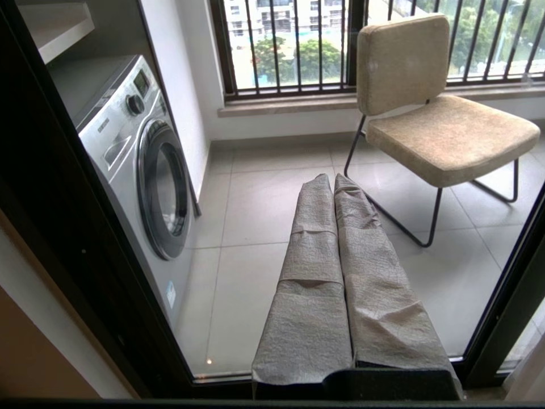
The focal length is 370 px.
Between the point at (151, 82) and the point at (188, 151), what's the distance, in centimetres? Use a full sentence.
In the real scene, the point at (151, 82) and the point at (188, 151) are separated by 56 centimetres, point to point.
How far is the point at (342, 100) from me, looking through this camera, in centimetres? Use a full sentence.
The point at (342, 100) has a depth from the camera of 229 centimetres.
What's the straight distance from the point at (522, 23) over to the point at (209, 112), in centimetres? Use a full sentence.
The point at (209, 112) lies at a distance from the point at (522, 23) of about 194 centimetres.
